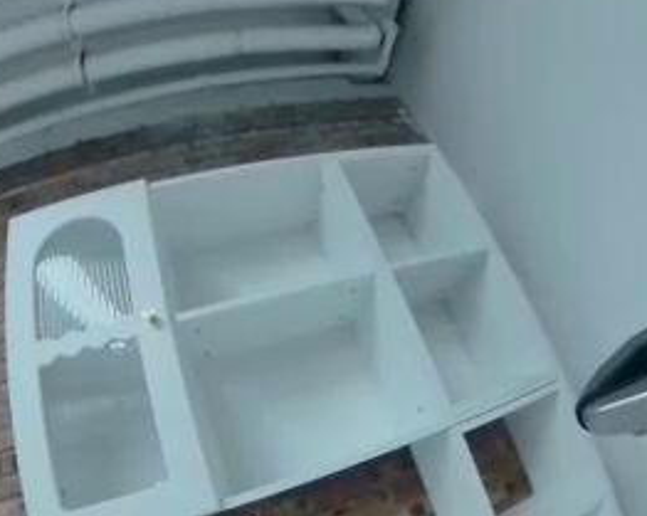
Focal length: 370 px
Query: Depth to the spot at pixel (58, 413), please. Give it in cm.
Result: Around 49.2 centimeters.
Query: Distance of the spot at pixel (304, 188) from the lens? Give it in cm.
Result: Approximately 95.4 centimeters.
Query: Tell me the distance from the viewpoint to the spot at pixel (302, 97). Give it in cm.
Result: The spot at pixel (302, 97) sits about 155.6 centimeters away.
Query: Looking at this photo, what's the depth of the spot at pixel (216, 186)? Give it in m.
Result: Roughly 0.846 meters from the viewpoint.
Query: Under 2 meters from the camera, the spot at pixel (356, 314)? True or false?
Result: True
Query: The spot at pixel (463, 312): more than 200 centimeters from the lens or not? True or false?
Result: False
